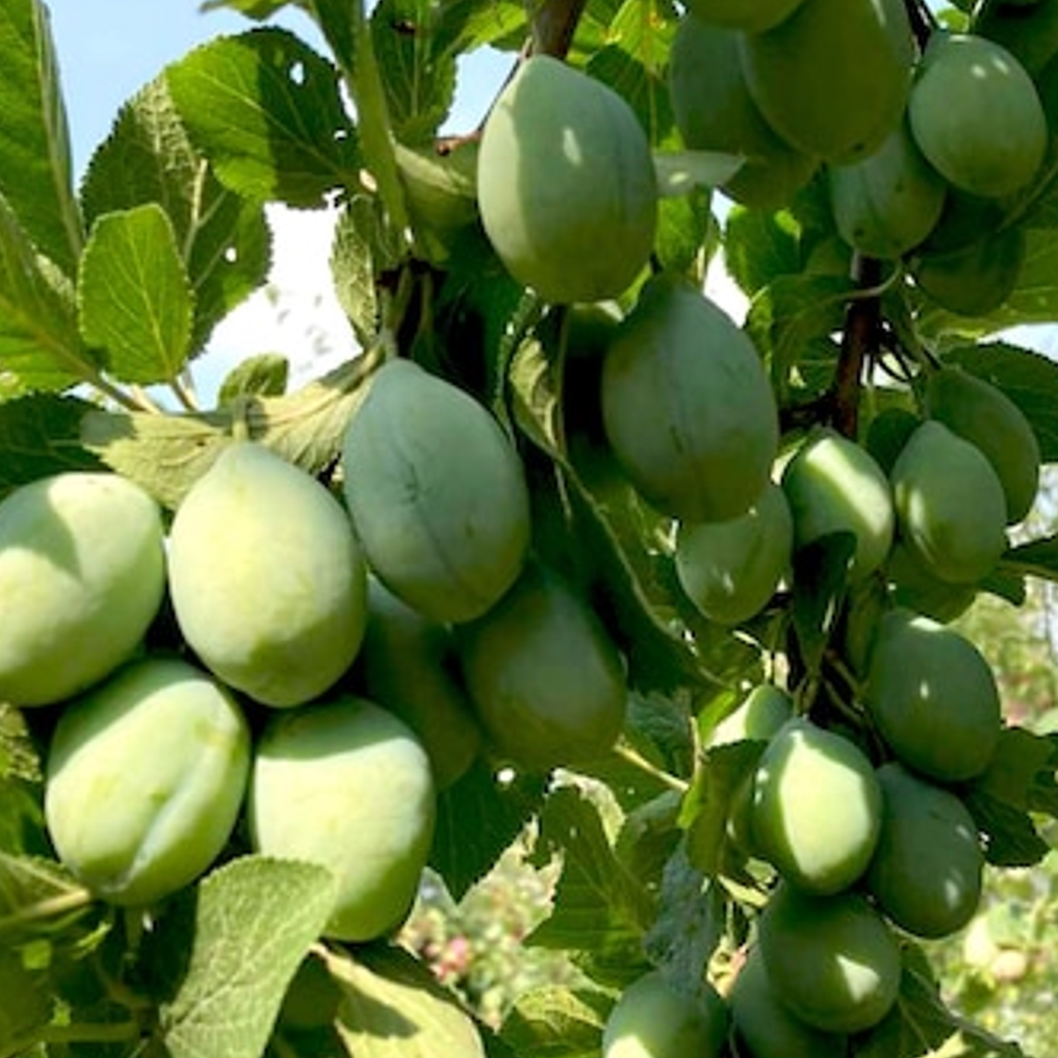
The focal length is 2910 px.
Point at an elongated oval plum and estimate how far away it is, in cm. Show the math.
Location: (266, 578)
Endpoints: (231, 447), (301, 702)
Size in pixels = √((301 - 231)² + (702 - 447)²) = 264 px
Real size ≈ 4.0 cm
Distance = focal length · real size / size in pixels = 2910 · 4.0 / 264 = 44.1 cm
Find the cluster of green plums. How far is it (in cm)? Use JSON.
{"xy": [285, 654], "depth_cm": 43.6}
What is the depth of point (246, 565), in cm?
43.6
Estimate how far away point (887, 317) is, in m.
0.656
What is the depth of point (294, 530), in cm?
44.3
